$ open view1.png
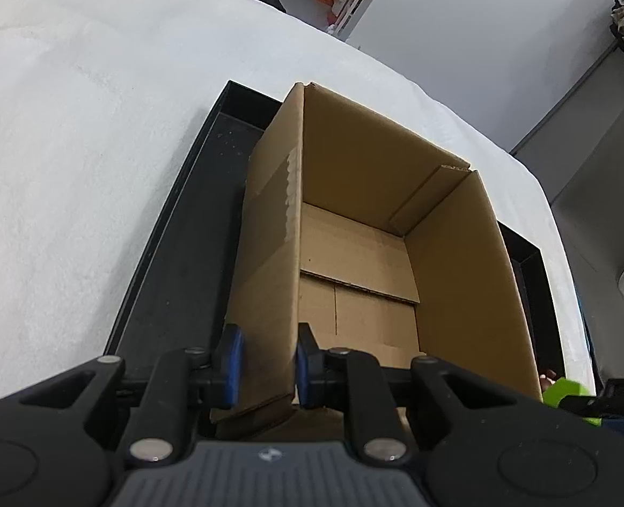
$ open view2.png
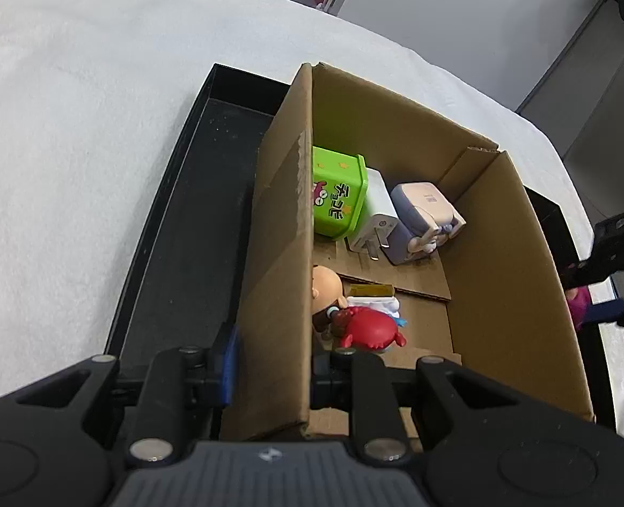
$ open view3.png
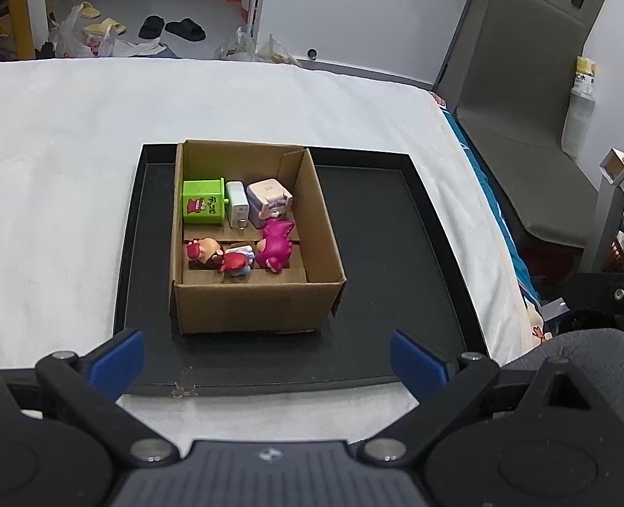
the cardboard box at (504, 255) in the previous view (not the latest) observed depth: 9.3 inches.
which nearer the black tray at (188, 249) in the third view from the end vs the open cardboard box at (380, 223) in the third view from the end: The black tray.
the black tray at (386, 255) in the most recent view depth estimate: 20.6 inches.
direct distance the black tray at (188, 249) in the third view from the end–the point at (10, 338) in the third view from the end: 4.9 inches.
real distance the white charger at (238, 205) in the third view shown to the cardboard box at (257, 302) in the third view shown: 5.9 inches.
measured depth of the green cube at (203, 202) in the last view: 17.3 inches.
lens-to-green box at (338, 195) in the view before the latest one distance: 8.9 inches.
